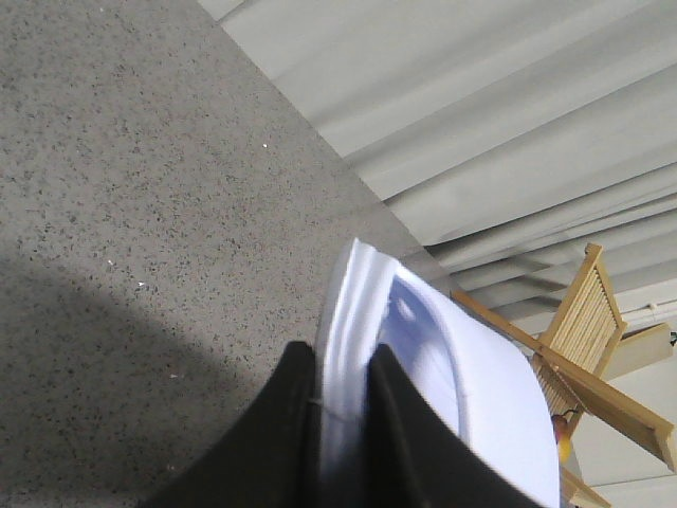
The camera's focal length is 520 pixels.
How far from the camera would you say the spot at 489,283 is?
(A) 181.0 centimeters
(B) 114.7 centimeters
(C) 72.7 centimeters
B
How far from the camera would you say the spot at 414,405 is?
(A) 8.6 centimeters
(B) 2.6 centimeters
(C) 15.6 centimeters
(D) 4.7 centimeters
A
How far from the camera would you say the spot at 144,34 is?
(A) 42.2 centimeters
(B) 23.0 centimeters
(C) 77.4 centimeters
A
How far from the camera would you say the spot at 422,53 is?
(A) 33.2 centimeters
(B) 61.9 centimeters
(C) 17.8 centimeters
B
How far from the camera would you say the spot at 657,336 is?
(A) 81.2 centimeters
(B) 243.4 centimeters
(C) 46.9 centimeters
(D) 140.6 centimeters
D
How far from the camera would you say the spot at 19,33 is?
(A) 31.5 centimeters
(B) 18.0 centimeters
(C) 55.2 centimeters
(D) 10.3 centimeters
A
